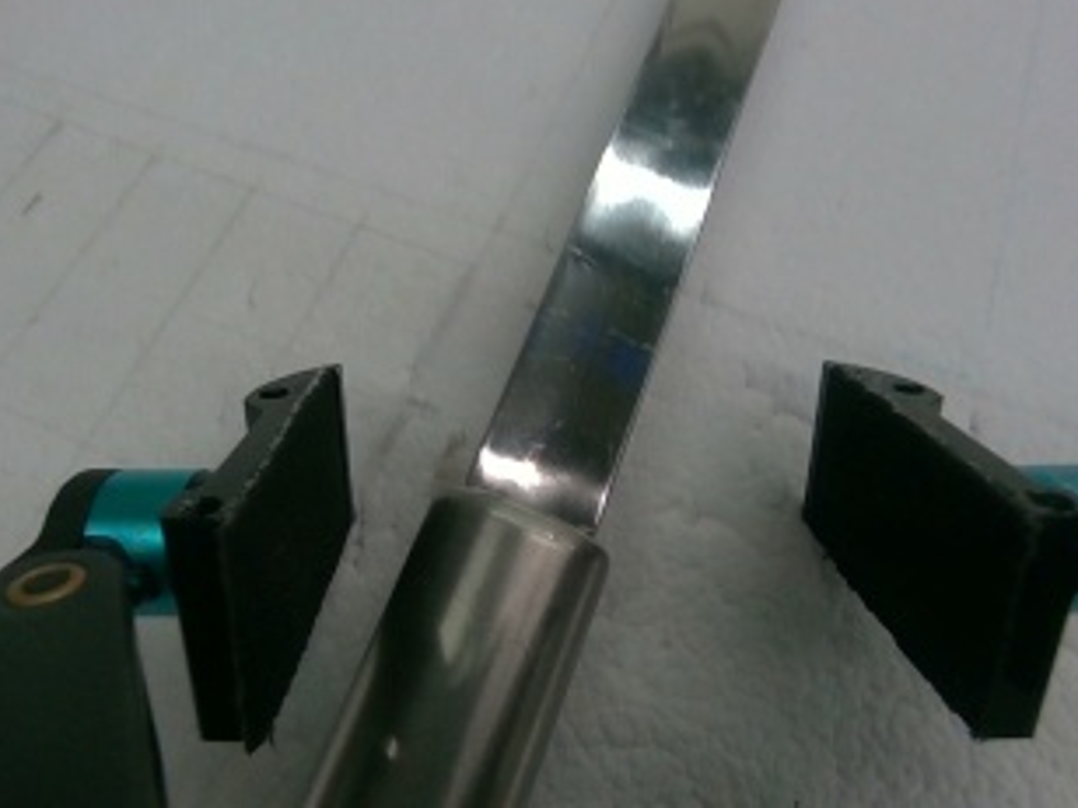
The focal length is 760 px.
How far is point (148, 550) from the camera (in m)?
0.069
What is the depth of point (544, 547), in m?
0.084
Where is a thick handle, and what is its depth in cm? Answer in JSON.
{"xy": [456, 694], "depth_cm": 7.8}
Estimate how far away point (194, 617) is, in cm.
6.4
